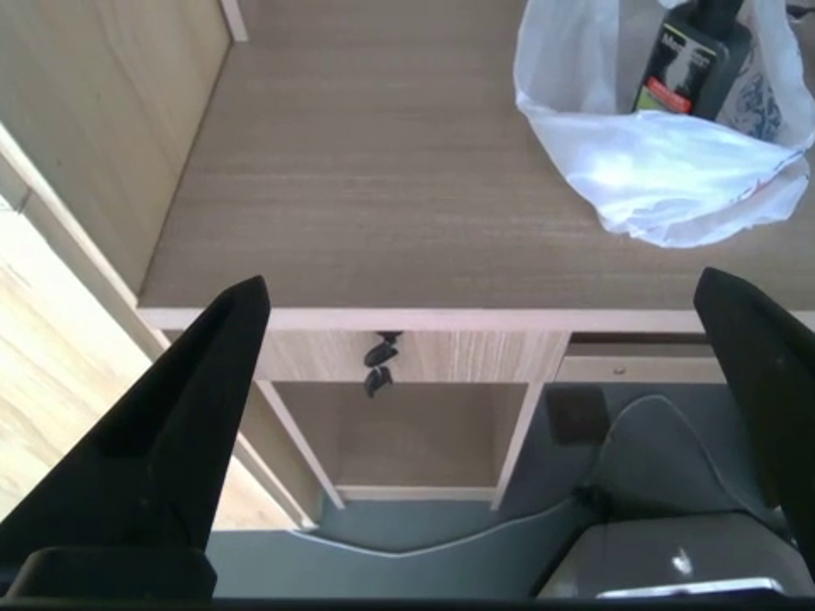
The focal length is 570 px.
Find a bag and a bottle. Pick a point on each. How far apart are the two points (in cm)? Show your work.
Bag: pixel (686, 179), depth ≈ 37.7 cm
Bottle: pixel (702, 43), depth ≈ 40.1 cm
Gap in the image plane ≈ 10.6 cm
Depth gap = 40.1 − 37.7 = 2.4 cm
Total distance = √(gap in the image plane² + depth gap²) = √(10.6² + 2.4²) = 10.9 cm
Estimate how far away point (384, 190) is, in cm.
44.7
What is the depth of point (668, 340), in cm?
49.0
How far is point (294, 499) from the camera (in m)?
0.837
